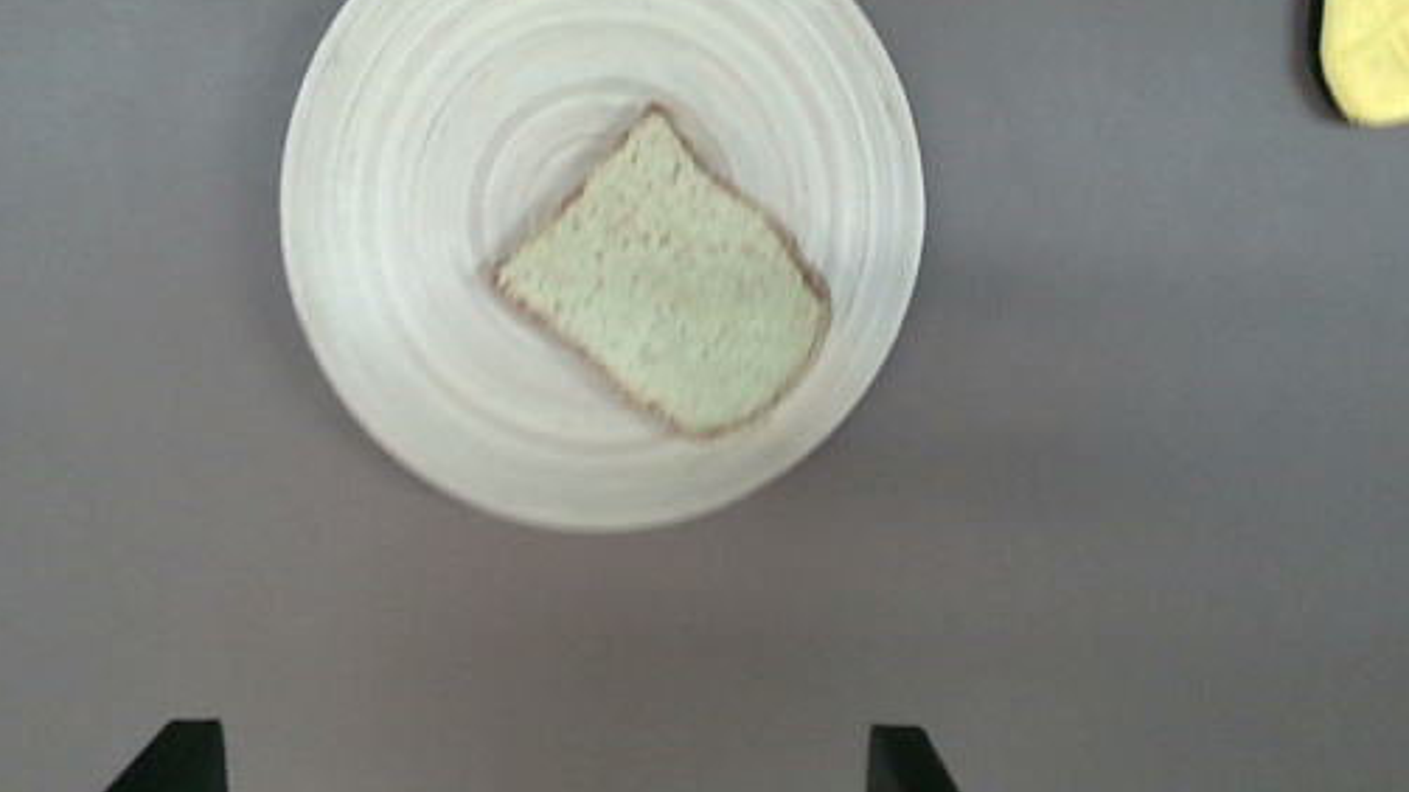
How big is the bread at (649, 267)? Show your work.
Real span ≈ 13.8 cm
Opposite edges: (574, 194), (782, 395)
Apparent span = √((782 − 574)² + (395 − 194)²) = 289 px
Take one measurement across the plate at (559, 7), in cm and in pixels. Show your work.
Real span ≈ 29.9 cm
Opposite edges: (282, 202), (922, 202)
Apparent span = 922 − 282 = 640 px
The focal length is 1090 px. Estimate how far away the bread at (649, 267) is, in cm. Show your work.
Depth = focal length × real span ÷ apparent span = 1090 × 13.8 ÷ 289 = 52.0 cm
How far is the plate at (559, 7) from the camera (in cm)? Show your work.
Depth = focal length × real span ÷ apparent span = 1090 × 29.9 ÷ 640 = 50.9 cm
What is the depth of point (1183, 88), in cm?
56.3
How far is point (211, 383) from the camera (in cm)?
54.2
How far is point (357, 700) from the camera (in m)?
0.58
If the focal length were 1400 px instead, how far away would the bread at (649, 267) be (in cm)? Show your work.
Depth = focal length × real span ÷ apparent span = 1400 × 13.8 ÷ 289 = 66.9 cm
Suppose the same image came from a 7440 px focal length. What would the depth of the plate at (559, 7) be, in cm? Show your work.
Depth = focal length × real span ÷ apparent span = 7440 × 29.9 ÷ 640 = 347.6 cm
